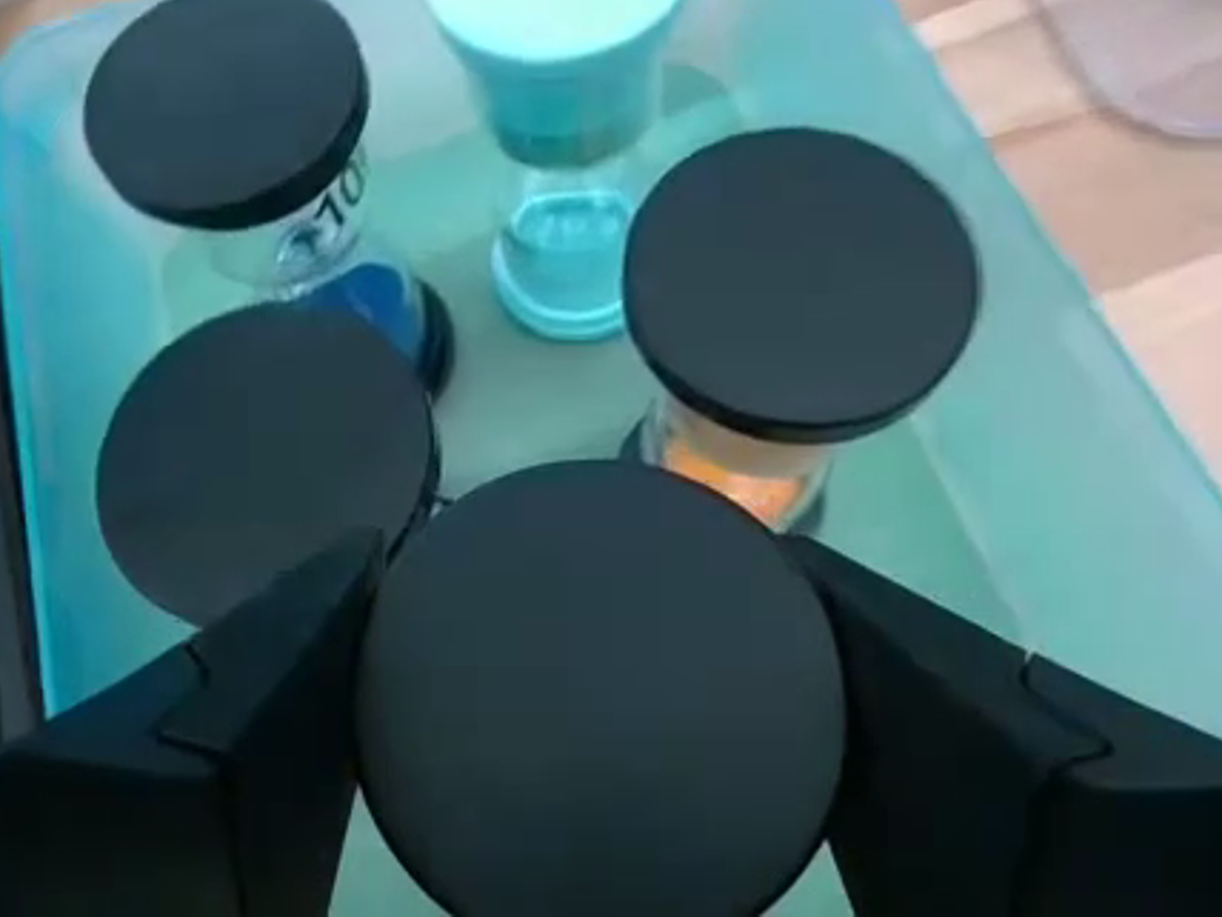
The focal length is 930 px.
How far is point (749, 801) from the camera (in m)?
0.079
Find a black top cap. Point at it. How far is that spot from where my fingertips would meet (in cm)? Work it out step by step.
Where the fingertips would meet: at (570, 573), depth ≈ 11.0 cm
Black top cap: at (803, 261), depth ≈ 12.4 cm
Ahead = object depth − fingertip depth = 12.4 − 11.0 = 1.4 cm
Right of the fingertips ≈ 3.3 cm
Down from the fingertips ≈ -3.9 cm
Distance = √(ahead² + right² + down²) = √(1.4² + 3.3² + (-3.9)²) = 5.3 cm
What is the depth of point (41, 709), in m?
0.191
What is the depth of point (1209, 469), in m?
0.204
